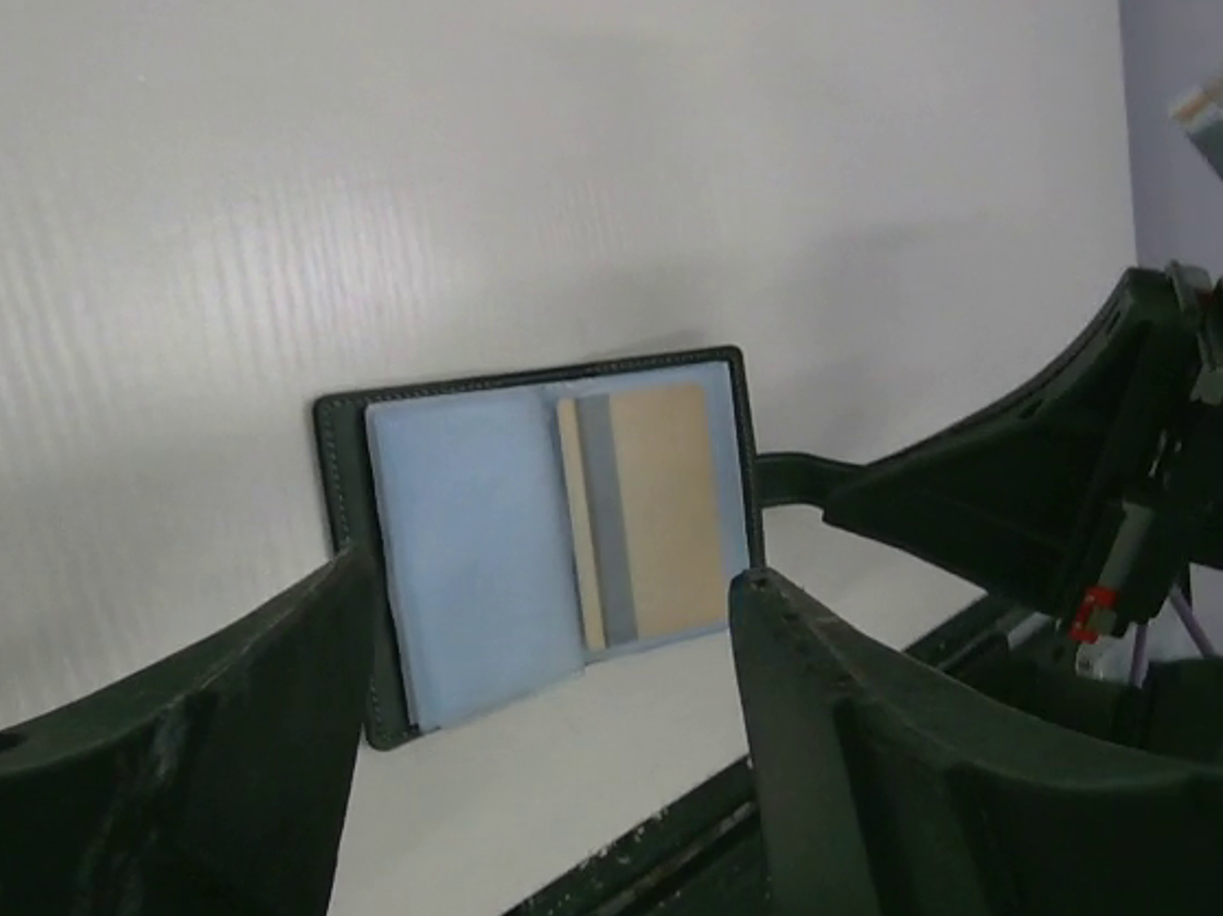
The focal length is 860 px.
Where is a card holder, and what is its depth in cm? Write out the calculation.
Position in the image: (529, 507)
Edges: (525, 373), (570, 672)
Size in pixels = √((570 − 525)² + (672 − 373)²) = 302 px
Actual size ≈ 10.2 cm
Depth = focal length × actual size ÷ size in pixels = 860 × 10.2 ÷ 302 = 29.0 cm
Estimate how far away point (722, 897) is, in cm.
35.1
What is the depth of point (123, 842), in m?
0.067
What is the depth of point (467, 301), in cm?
26.9
